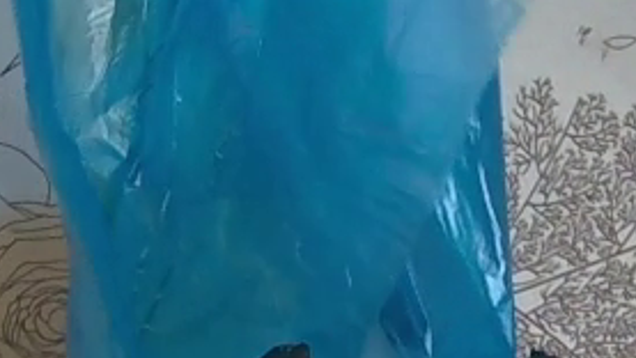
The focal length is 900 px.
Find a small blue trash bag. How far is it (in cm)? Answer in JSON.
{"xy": [267, 24], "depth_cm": 14.2}
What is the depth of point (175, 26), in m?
0.14
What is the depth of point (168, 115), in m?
0.14
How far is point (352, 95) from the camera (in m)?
0.15
